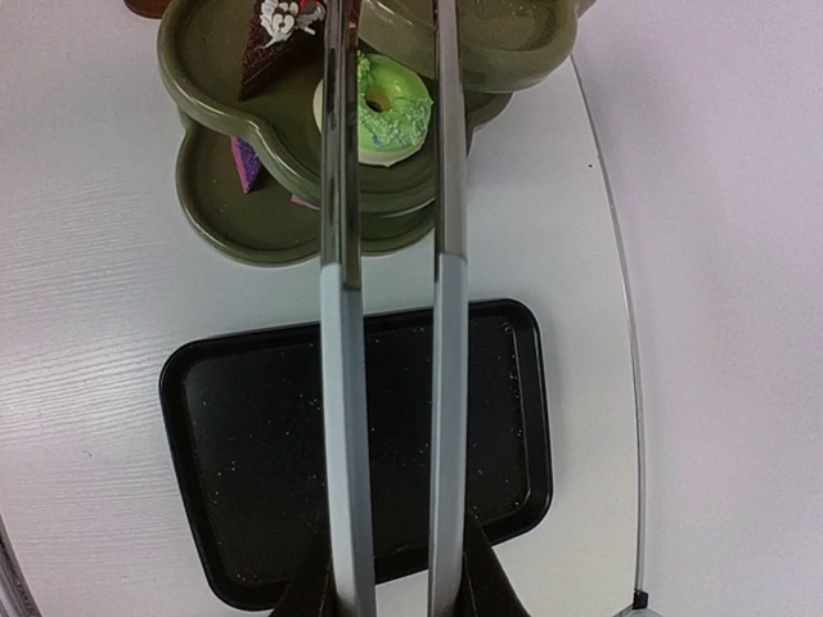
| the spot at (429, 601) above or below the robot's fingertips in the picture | Below. |
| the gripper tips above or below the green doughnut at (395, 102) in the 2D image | Below. |
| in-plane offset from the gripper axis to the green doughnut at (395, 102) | Left 0.001 metres; up 0.090 metres. |
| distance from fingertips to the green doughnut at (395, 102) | 0.214 metres. |
